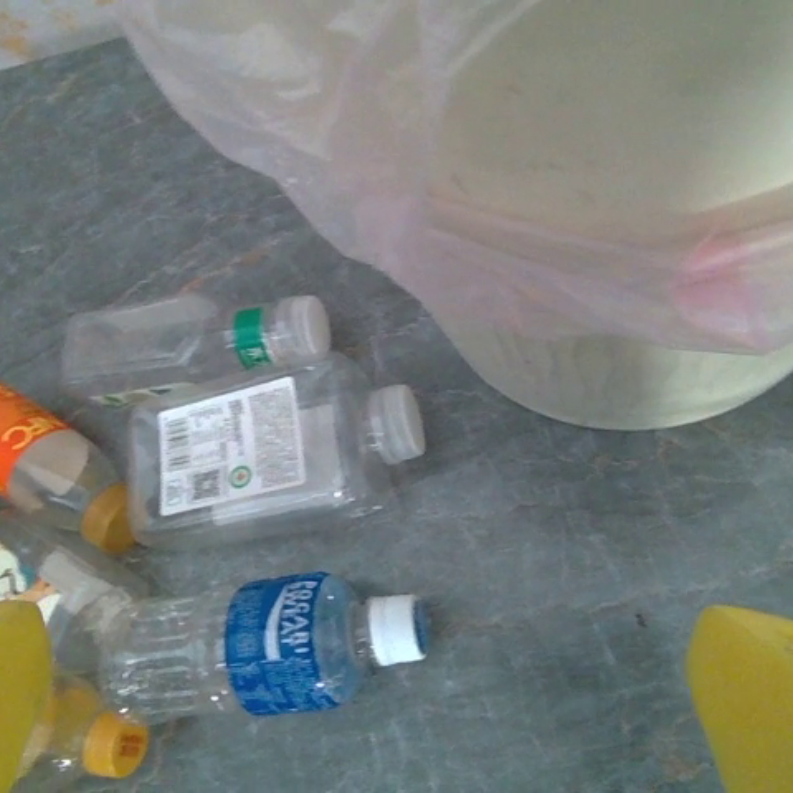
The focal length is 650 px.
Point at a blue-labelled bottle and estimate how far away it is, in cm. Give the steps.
Location: (281, 645)
Opposite edges: (253, 582), (272, 715)
Span in the image = √((272 − 253)² + (715 − 582)²) = 134 px
Actual span ≈ 6.0 cm
Depth = focal length × actual span / span in the image = 650 × 6.0 / 134 = 29.1 cm
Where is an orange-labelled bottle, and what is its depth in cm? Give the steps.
Location: (27, 455)
Opposite edges: (13, 505), (70, 427)
Span in the image = √((70 − 13)² + (505 − 427)²) = 97 px
Actual span ≈ 5.7 cm
Depth = focal length × actual span / span in the image = 650 × 5.7 / 97 = 38.2 cm
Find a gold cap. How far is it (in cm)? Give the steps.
Location: (104, 524)
Opposite edges: (101, 493), (111, 553)
Span in the image = √((111 − 101)² + (553 − 493)²) = 61 px
Actual span ≈ 3.6 cm
Depth = focal length × actual span / span in the image = 650 × 3.6 / 61 = 38.4 cm
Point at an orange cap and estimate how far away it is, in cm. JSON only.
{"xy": [116, 742], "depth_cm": 32.8}
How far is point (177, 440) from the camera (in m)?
0.359
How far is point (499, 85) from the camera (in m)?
0.097
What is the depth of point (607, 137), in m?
0.105
